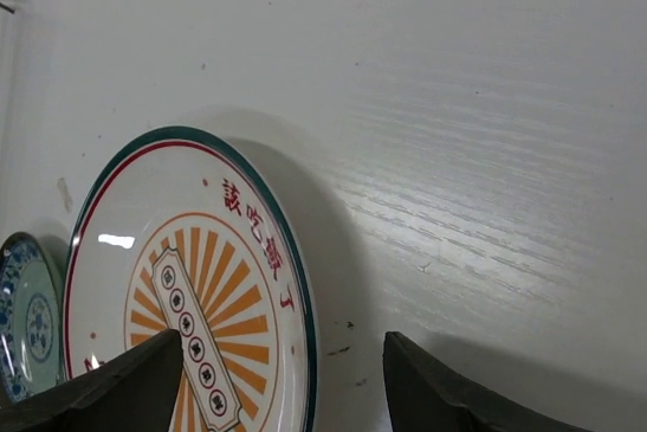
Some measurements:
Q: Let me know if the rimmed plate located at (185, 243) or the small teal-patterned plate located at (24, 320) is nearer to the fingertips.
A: It would be the rimmed plate.
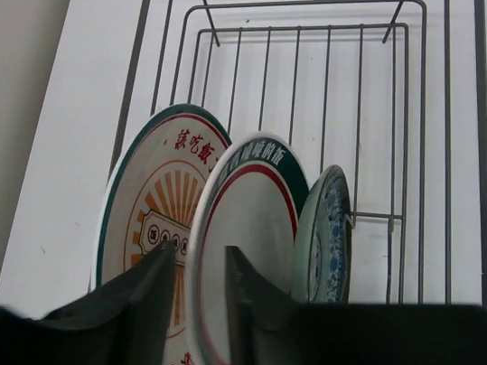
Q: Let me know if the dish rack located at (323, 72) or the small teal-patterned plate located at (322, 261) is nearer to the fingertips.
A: It would be the small teal-patterned plate.
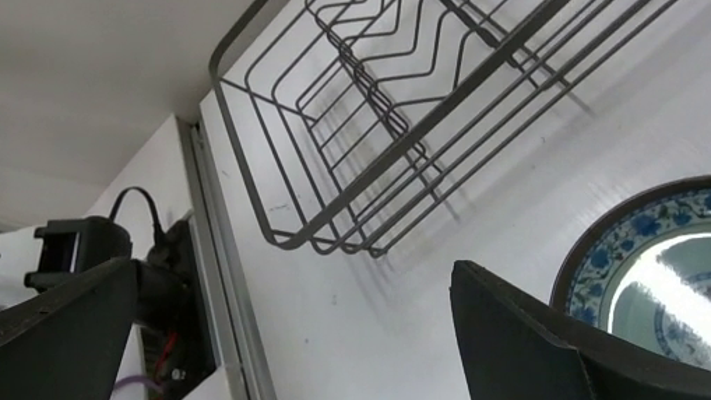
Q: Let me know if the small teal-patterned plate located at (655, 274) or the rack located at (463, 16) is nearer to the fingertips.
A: It would be the small teal-patterned plate.
